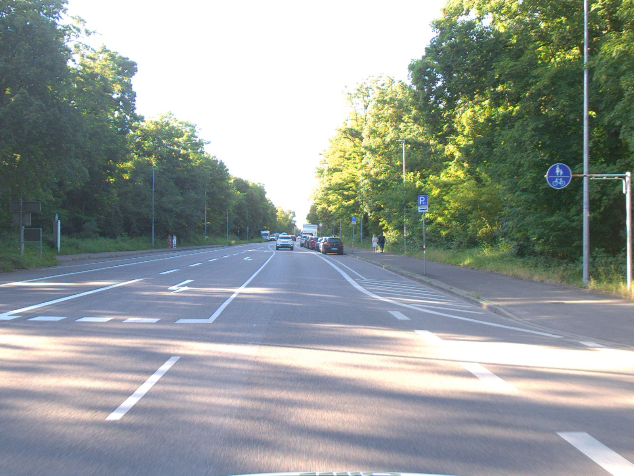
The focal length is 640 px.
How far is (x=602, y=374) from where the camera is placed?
7417 mm

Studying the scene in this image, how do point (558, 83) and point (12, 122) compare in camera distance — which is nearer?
point (558, 83)

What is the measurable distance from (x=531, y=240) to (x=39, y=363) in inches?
943

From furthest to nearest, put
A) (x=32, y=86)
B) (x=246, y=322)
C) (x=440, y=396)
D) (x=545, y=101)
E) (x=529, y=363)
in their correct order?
(x=32, y=86)
(x=545, y=101)
(x=246, y=322)
(x=529, y=363)
(x=440, y=396)

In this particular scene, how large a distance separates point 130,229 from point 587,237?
201 ft

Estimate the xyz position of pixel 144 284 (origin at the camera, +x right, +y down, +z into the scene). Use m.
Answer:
(-5.23, 1.34, 19.40)

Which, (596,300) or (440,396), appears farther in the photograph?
(596,300)

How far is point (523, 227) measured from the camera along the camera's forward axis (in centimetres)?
2457

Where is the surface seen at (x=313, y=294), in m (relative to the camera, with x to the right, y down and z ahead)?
(-0.09, 1.43, 16.89)

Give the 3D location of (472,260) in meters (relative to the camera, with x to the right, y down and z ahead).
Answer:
(7.44, 1.01, 30.59)

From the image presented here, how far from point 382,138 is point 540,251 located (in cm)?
3962

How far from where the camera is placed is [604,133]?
81.8 feet

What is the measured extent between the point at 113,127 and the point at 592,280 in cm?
5436

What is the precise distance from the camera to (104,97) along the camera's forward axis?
62.7 metres

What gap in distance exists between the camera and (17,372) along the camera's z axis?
7.07 meters

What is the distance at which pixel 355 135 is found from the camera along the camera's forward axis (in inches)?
2892

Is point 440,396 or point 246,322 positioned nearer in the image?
point 440,396

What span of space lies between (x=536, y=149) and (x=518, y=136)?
78 cm

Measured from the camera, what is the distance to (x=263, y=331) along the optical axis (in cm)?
1020

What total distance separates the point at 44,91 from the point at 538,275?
67.9 ft

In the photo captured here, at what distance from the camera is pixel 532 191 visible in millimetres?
24471

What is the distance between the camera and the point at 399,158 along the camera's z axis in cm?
5592

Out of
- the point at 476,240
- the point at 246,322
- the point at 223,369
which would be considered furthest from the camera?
the point at 476,240
